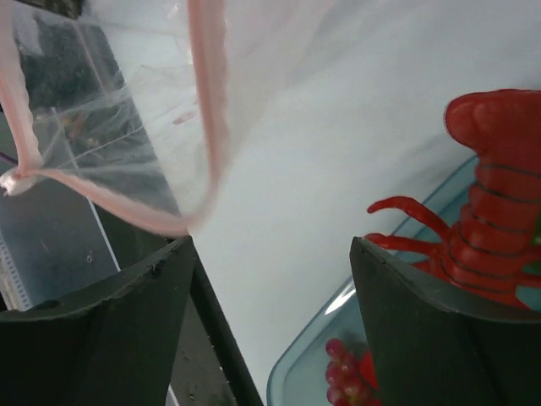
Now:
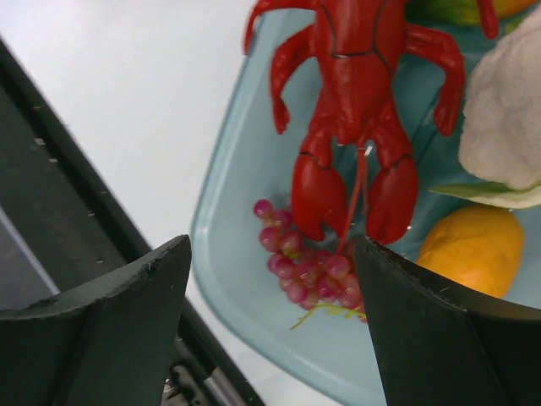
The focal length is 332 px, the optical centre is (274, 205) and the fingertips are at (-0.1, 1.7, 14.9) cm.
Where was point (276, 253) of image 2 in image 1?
[337, 390]
